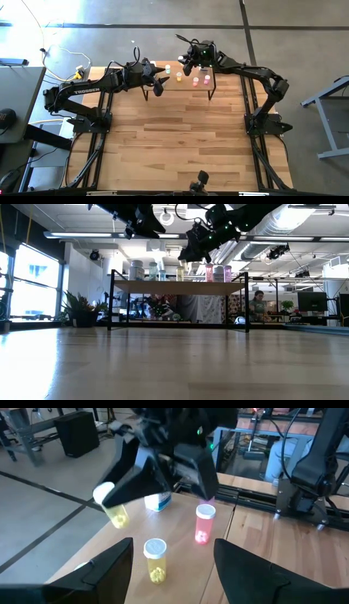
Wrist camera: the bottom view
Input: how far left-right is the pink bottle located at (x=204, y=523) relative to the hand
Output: right 5.3cm
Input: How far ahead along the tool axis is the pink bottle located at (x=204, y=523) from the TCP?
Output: about 15.9cm
